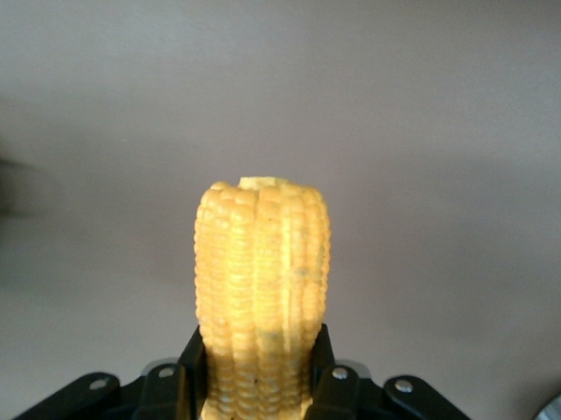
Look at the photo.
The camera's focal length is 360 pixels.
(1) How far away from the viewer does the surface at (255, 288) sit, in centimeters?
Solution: 12.8 cm or so.
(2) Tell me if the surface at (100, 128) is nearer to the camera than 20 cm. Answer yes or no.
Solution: No.
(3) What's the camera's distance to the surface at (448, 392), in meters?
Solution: 0.449 m from the camera.
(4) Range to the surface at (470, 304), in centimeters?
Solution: Around 40.8 cm.
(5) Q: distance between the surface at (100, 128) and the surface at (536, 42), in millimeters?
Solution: Roughly 445 mm.
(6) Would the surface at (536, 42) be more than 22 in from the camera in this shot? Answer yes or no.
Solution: No.
